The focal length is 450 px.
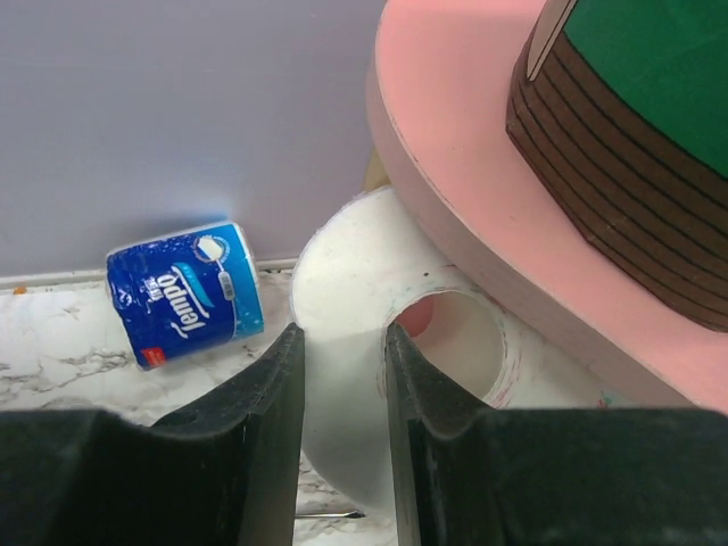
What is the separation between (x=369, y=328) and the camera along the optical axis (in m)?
0.143

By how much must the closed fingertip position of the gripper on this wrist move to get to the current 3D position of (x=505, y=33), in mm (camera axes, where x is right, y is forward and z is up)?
(53, 1, 101)

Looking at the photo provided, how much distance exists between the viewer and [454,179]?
0.117 m

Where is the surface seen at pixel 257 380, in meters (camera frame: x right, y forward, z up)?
(-0.023, 0.095, -0.022)

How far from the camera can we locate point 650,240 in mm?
102

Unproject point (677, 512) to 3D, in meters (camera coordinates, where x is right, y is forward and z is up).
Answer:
(0.021, 0.029, -0.016)

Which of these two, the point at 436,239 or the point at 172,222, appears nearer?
the point at 436,239

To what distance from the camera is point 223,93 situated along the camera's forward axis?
12.05 inches

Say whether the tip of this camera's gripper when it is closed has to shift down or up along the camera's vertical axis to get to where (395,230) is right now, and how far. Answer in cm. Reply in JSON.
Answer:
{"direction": "up", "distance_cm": 3.4}

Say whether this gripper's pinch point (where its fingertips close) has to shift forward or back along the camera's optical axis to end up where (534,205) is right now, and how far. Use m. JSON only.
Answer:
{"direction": "back", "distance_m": 0.030}

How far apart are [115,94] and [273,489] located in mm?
299

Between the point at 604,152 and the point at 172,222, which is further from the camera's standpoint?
the point at 172,222

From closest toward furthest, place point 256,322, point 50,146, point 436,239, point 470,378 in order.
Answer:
1. point 436,239
2. point 470,378
3. point 50,146
4. point 256,322

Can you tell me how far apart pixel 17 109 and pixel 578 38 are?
0.332m

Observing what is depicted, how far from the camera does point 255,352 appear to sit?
0.447 metres

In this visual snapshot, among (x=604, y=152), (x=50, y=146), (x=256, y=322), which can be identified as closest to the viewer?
(x=604, y=152)

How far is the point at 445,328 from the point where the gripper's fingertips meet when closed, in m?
0.039

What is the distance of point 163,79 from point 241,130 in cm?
6.5

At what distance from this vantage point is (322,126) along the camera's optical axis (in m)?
0.351

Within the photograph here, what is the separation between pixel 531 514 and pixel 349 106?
343mm

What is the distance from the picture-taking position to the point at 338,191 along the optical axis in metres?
0.424

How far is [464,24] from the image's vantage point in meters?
0.148

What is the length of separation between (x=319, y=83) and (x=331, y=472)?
0.263 m

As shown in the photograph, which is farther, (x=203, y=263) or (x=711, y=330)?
(x=203, y=263)

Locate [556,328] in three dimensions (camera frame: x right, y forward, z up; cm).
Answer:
(4.9, 11.4, -1.3)

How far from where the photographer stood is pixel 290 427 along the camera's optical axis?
99 mm

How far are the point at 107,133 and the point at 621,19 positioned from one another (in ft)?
1.084
